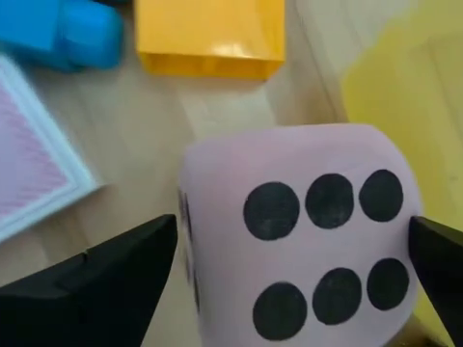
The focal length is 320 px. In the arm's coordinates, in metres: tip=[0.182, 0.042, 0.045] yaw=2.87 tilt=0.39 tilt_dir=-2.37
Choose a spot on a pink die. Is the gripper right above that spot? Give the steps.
Pink die: pixel (300, 194)
Spot straight below the gripper: (293, 228)
Error right in the image ≈ -0.003 m
Error up in the image ≈ 0.013 m
Image right, in the arm's axes = (cos(yaw), sin(yaw)) = (cos(2.87), sin(2.87)) = (-0.963, 0.268)
Image up, in the arm's axes = (-sin(yaw), cos(yaw)) = (-0.268, -0.963)
Move = error right × image right + error up × image up = -0.003 × (-0.963, 0.268) + 0.013 × (-0.268, -0.963) = (-0.001, -0.013) m
Goal = tip + move = (0.182, 0.042) + (-0.001, -0.013) = (0.181, 0.029) m
Length of the move = √((-0.001)² + (-0.013)²) = 0.013 m
Lined up (within 0.02 m)? 0.013 < 0.02, so yes
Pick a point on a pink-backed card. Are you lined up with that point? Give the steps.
Pink-backed card: pixel (24, 176)
Spot straight below the gripper: (293, 228)
Error right in the image ≈ -0.103 m
Error up in the image ≈ 0.017 m
Image right, in the arm's axes = (cos(yaw), sin(yaw)) = (cos(2.87), sin(2.87)) = (-0.963, 0.268)
Image up, in the arm's axes = (-sin(yaw), cos(yaw)) = (-0.268, -0.963)
Move = error right × image right + error up × image up = -0.103 × (-0.963, 0.268) + 0.017 × (-0.268, -0.963) = (0.095, -0.044) m
Goal = tip + move = (0.182, 0.042) + (0.095, -0.044) = (0.277, -0.002) m
Length of the move = √(0.095² + (-0.044)²) = 0.105 m
Lined up (within 0.02 m)? 0.105 ≥ 0.02, so no
